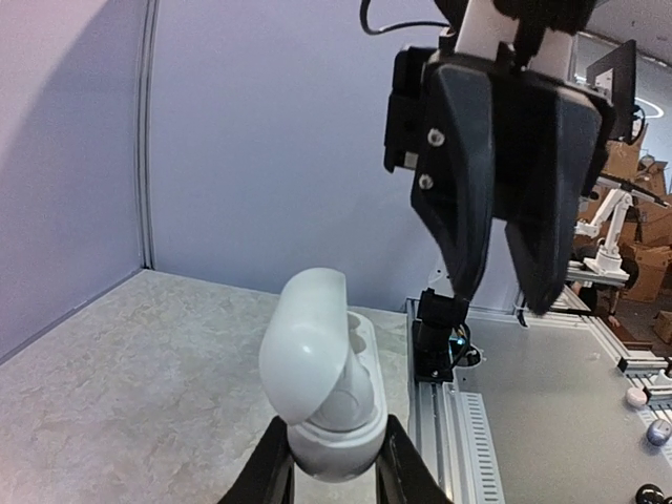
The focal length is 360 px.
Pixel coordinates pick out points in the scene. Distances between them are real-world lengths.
### For the log: distance between pixel x=307, y=213 and pixel x=618, y=58? No need to be exact. Tell me briefly.
Just about 81 cm.

### Tell me the distance from the camera to pixel x=53, y=240. No need to be exact. Tell me briefly.
Roughly 60 cm.

### How distant is pixel x=419, y=413 from pixel x=221, y=104? No need to be exact. Tell me briefly.
Around 78 cm.

### Give the range difference of pixel x=164, y=187 relative to pixel x=419, y=413. No need to be exact. Tell me briefly.
Something like 39 cm.

### Where along the depth axis is pixel x=221, y=104, counting from the camera? No need to be exact. Tell me briefly.
80 cm from the camera.

